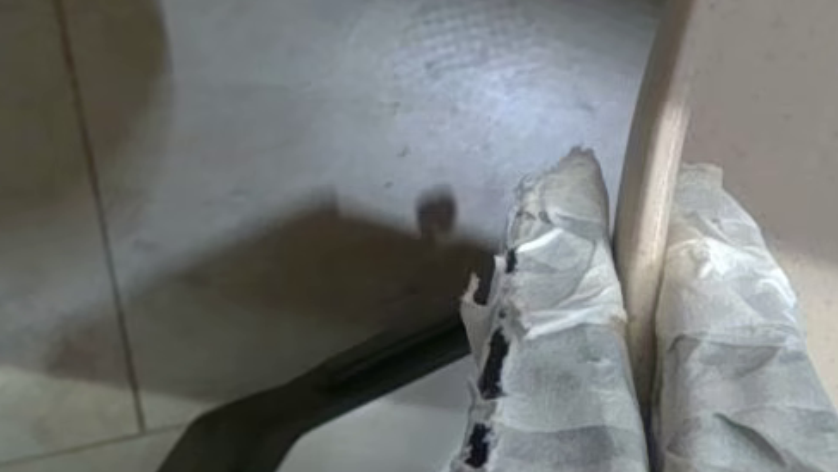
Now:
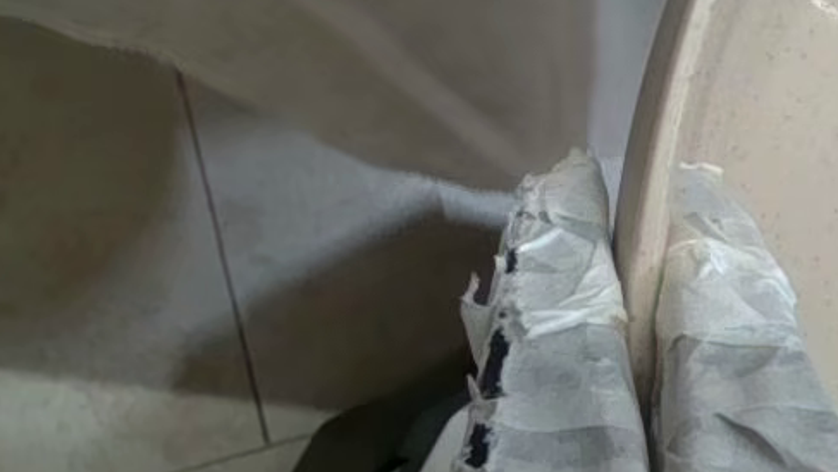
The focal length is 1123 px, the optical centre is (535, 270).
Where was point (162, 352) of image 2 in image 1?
[37, 333]
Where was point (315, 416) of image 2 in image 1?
[192, 407]
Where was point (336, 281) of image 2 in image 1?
[222, 272]
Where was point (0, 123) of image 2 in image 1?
out of view
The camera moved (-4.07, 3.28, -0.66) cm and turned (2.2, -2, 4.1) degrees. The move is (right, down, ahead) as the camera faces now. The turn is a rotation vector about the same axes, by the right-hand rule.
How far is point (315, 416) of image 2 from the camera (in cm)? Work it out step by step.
Same point in image 1: (192, 407)
Lens distortion: small
With the camera's turn undone = (192, 407) rotated by (-2.2, 2, -4.1) degrees = (245, 472)
Shift in x = 245 - 315 = -70 px
Pixels from centre = 245 - 535 = -290 px
Depth = (focal length * move right - pixels from centre * move ahead) / shift = (1123 * (-4.07) - (-290) * (-0.66)) / (-70) = (-4570.61 - 191.4) / (-70) = -4762.01 / (-70) = 68.0 cm
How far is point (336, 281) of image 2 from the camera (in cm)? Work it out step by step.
Same point in image 1: (222, 272)
Lens distortion: small
With the camera's turn undone = (222, 272) rotated by (-2.2, 2, -4.1) degrees = (266, 336)
Shift in x = 266 - 336 = -70 px
Pixels from centre = 266 - 535 = -269 px
Depth = (focal length * move right - pixels from centre * move ahead) / shift = (1123 * (-4.07) - (-269) * (-0.66)) / (-70) = (-4570.61 - 177.54) / (-70) = -4748.15 / (-70) = 67.8 cm
